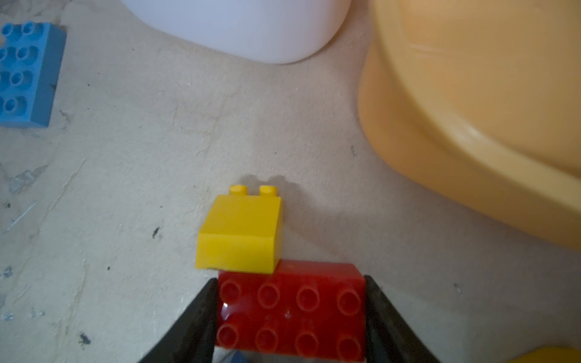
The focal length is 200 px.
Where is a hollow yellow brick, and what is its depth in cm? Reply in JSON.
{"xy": [241, 231], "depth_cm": 8.2}
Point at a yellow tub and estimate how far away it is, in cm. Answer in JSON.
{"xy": [487, 154], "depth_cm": 4.5}
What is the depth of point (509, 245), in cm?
10.1
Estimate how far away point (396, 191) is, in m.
0.11
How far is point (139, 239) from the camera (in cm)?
11.7
